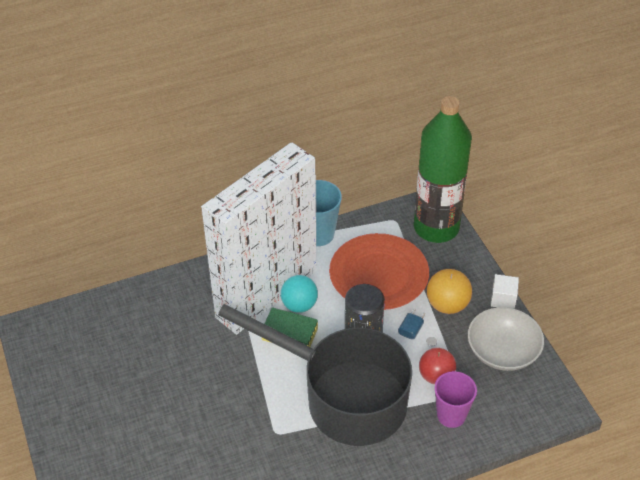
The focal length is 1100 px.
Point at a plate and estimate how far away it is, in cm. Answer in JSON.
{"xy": [381, 267], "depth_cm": 201.8}
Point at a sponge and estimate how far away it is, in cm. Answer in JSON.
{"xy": [293, 325], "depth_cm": 190.1}
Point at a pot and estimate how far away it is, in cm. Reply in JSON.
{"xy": [347, 379], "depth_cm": 185.5}
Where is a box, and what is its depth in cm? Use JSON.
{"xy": [262, 233], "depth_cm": 180.5}
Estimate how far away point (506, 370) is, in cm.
184.4
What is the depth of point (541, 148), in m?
3.558
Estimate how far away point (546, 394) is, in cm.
183.9
